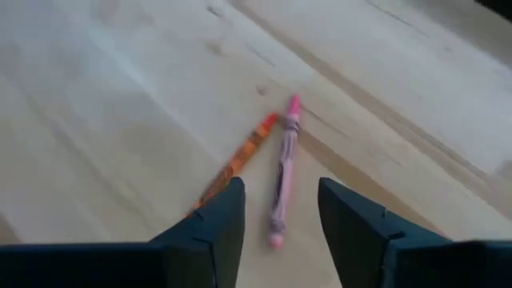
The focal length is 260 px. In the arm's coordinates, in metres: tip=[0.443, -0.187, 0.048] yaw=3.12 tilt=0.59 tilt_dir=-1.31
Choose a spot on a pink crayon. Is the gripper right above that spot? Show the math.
Pink crayon: pixel (278, 226)
Where the gripper would land: (293, 191)
Error right in the image ≈ -0.010 m
Error up in the image ≈ -0.021 m
Image right, in the arm's axes = (cos(yaw), sin(yaw)) = (cos(3.12), sin(3.12)) = (-1.000, 0.022)
Image up, in the arm's axes = (-sin(yaw), cos(yaw)) = (-0.022, -1.000)
Move = error right · image right + error up · image up = -0.010 · (-1.000, 0.022) + (-0.021) · (-0.022, -1.000) = (0.010, 0.021) m
Target = tip + move = (0.443, -0.187) + (0.010, 0.021) = (0.453, -0.166) m
Distance to move = √(0.010² + 0.021²) = 0.023 m
Lined up (within 0.02 m)? 0.023 ≥ 0.02, so no
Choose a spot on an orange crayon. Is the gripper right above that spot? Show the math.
Orange crayon: pixel (248, 149)
Where the gripper would land: (293, 191)
Error right in the image ≈ -0.028 m
Error up in the image ≈ 0.025 m
Image right, in the arm's axes = (cos(yaw), sin(yaw)) = (cos(3.12), sin(3.12)) = (-1.000, 0.022)
Image up, in the arm's axes = (-sin(yaw), cos(yaw)) = (-0.022, -1.000)
Move = error right · image right + error up · image up = -0.028 · (-1.000, 0.022) + 0.025 · (-0.022, -1.000) = (0.027, -0.026) m
Target = tip + move = (0.443, -0.187) + (0.027, -0.026) = (0.470, -0.213) m
Distance to move = √(0.027² + (-0.026)²) = 0.037 m
Lined up (within 0.02 m)? 0.037 ≥ 0.02, so no
